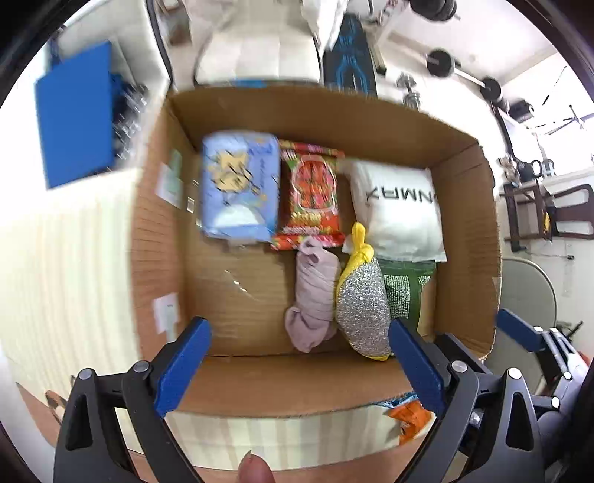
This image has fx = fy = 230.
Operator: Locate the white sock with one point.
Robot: There isn't a white sock in this view.
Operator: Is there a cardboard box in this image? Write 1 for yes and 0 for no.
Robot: 1
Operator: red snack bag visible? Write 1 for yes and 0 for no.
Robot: 1
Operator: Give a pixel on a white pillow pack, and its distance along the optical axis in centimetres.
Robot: (399, 208), 20.7 centimeters
